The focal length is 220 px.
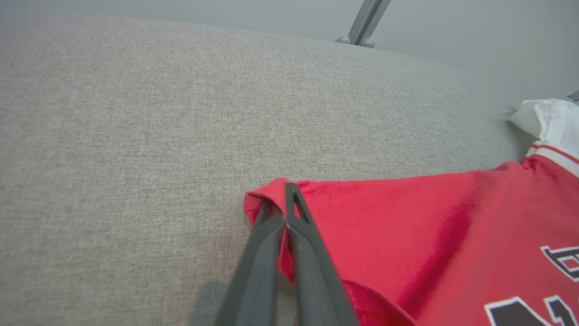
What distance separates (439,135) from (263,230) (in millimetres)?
197

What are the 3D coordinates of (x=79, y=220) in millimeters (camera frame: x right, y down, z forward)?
(-100, 22, 101)

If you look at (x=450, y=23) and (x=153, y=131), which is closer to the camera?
(x=153, y=131)

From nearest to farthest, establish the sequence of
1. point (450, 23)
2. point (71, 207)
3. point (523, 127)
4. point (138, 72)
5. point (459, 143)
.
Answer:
point (71, 207) → point (138, 72) → point (459, 143) → point (523, 127) → point (450, 23)

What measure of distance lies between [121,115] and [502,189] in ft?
0.883

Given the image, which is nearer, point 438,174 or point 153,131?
point 153,131

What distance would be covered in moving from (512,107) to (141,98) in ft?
1.364

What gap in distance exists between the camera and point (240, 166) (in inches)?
5.33

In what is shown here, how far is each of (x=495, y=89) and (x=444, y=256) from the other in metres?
0.307

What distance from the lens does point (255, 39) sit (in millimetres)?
227

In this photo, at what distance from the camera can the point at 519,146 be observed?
0.227 m

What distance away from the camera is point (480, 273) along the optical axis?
127 mm

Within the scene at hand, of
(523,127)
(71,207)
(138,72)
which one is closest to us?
(71,207)

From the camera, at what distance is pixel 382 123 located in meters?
0.188

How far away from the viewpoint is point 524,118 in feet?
0.757

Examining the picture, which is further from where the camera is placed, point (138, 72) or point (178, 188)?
point (138, 72)

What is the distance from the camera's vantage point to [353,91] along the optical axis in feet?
0.674

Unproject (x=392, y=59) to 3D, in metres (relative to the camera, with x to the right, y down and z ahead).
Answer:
(0.127, -0.143, 0.274)

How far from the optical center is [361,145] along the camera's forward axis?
0.169 m

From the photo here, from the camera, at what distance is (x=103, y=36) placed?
0.582 ft

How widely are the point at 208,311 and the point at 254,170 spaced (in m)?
0.076

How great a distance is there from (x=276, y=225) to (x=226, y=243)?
45mm

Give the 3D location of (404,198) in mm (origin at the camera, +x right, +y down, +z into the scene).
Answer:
(76, 17, 148)
